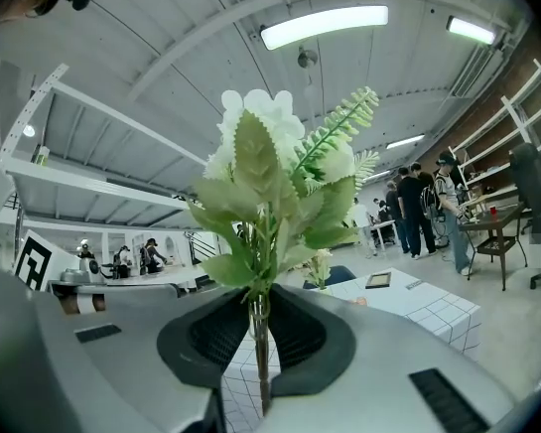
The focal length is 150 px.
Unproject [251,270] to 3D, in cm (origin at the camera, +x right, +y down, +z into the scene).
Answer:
(-1.1, 3.3, 8.9)

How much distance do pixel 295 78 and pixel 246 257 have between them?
230.1 cm

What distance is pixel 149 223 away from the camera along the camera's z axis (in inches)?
41.59

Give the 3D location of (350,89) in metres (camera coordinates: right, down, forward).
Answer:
(1.291, -1.944, 1.763)

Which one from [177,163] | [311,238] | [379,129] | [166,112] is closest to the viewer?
[311,238]

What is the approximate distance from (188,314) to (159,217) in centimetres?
125.1

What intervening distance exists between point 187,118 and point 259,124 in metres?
2.351

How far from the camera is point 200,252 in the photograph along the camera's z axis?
11.871 ft

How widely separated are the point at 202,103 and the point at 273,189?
222.2 cm

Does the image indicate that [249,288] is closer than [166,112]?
Yes

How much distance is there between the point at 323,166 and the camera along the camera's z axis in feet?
0.323

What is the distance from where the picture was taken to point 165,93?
1.189 meters

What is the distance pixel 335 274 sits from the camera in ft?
3.204

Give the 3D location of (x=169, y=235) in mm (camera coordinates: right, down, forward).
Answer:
(-2869, 576, 3722)

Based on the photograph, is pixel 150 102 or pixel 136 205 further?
pixel 150 102

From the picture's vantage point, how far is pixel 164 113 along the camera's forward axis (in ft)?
4.673

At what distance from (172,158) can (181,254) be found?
3.426 m

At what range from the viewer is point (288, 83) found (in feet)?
5.122

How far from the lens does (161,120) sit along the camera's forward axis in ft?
4.915

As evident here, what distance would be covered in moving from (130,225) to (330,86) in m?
2.908

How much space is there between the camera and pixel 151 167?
3.238 ft

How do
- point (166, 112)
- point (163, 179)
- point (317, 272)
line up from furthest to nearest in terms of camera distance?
point (166, 112)
point (163, 179)
point (317, 272)

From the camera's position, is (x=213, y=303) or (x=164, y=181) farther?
(x=164, y=181)
